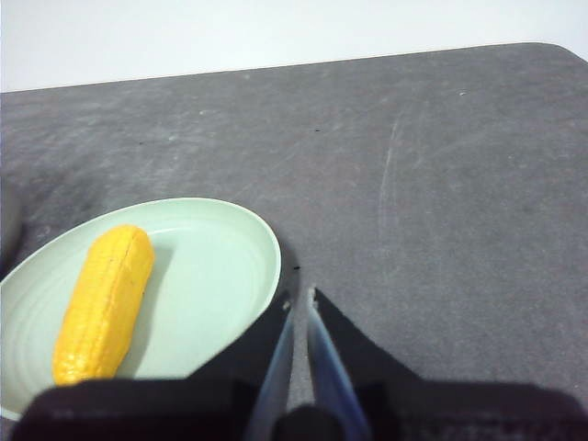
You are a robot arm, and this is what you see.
The plate at (221,266) closer than 44 centimetres to the lens?
yes
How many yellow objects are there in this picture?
Just one
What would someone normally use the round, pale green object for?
Serving or holding food
Which is farther out, the spot at pixel (251,424) or the spot at pixel (408,363)?
the spot at pixel (408,363)
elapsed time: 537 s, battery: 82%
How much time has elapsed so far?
537 seconds
For this image, determine the depth of the spot at pixel (305,361). (in cm) A rough figure will do. Don't use digits.
twenty-five centimetres
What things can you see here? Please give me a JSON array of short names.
["yellow corn cob", "pale green plate", "dark grey table", "dark gripper", "dark object at the left edge"]
